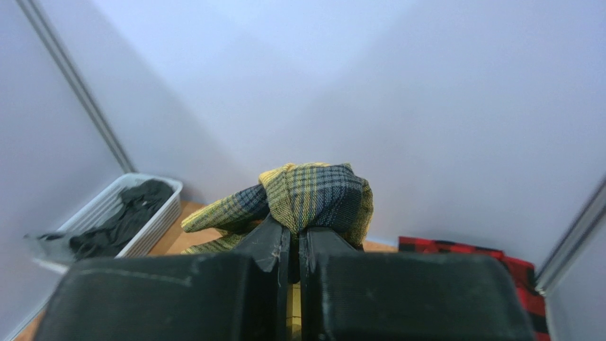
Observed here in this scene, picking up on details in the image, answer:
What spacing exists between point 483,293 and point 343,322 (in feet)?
0.049

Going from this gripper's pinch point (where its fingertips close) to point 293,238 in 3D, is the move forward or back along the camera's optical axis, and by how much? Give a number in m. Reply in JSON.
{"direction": "back", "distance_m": 0.052}

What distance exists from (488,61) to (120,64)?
2.601 feet

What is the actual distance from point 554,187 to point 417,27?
0.385 metres

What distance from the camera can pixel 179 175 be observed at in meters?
0.970

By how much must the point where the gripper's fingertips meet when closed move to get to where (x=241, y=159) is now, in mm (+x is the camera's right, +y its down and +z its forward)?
(-154, -43, 665)

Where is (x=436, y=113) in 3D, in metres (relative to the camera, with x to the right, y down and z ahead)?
(0.246, -0.100, 0.545)

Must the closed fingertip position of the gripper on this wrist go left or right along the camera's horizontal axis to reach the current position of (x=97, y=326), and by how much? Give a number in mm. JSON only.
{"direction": "left", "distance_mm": 19}

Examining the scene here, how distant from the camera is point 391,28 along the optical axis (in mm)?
487

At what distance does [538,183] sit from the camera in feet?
1.821

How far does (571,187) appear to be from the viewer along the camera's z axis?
538 millimetres

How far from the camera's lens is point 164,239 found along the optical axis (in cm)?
91.0

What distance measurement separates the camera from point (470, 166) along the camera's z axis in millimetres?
584

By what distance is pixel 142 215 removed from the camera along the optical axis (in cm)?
89.1

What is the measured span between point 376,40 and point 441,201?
1.218ft

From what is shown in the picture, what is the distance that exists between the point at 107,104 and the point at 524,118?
3.287 feet

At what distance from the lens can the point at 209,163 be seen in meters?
0.873

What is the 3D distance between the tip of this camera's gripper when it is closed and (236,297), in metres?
0.115

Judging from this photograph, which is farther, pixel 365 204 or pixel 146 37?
pixel 146 37

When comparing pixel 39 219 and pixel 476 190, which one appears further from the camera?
pixel 39 219

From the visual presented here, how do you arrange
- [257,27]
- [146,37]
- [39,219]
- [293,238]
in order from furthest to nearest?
[39,219] → [146,37] → [257,27] → [293,238]

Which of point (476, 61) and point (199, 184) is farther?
point (199, 184)

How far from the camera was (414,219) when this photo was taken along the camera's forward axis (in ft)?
2.362

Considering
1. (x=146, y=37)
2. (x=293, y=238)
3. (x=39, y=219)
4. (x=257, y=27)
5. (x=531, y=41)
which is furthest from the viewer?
(x=39, y=219)

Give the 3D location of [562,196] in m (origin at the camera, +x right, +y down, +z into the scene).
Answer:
(0.483, 0.049, 0.553)

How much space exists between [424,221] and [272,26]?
538mm

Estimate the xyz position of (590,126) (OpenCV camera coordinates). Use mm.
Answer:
(453, -67, 470)
